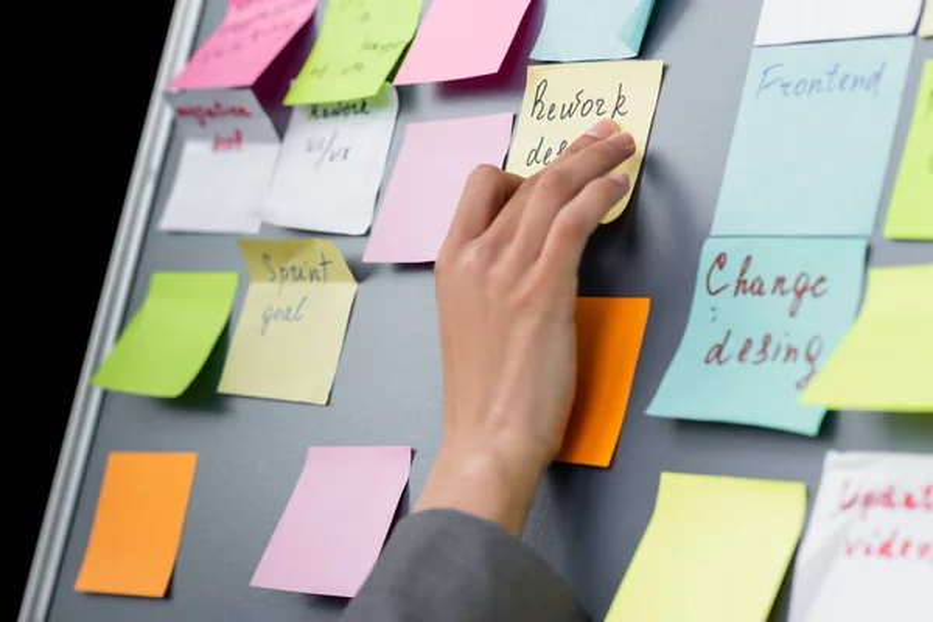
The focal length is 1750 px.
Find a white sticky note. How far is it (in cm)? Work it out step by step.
Position in the image: (333, 165)
Opposite edges: (291, 227), (386, 84)
Size in the image = sqrt((386 - 291)^2 + (227 - 84)^2) = 172 px
Physical size: about 8.5 cm
Distance = focal length * physical size / size in the image = 1750 * 8.5 / 172 = 86.5 cm
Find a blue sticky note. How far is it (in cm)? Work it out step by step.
Position in the image: (762, 330)
Opposite edges: (692, 419), (834, 238)
Size in the image = sqrt((834 - 692)^2 + (419 - 238)^2) = 230 px
Physical size: about 8.8 cm
Distance = focal length * physical size / size in the image = 1750 * 8.8 / 230 = 67.0 cm
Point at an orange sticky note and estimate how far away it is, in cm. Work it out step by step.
Position in the image: (604, 377)
Opposite edges: (585, 464), (618, 299)
Size in the image = sqrt((618 - 585)^2 + (464 - 299)^2) = 168 px
Physical size: about 6.8 cm
Distance = focal length * physical size / size in the image = 1750 * 6.8 / 168 = 70.8 cm
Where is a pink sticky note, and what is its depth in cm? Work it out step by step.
Position in the image: (335, 521)
Opposite edges: (285, 590), (389, 447)
Size in the image = sqrt((389 - 285)^2 + (590 - 447)^2) = 177 px
Physical size: about 8.1 cm
Distance = focal length * physical size / size in the image = 1750 * 8.1 / 177 = 80.1 cm
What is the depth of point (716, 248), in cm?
69.5
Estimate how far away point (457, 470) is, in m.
0.69
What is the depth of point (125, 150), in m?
1.13
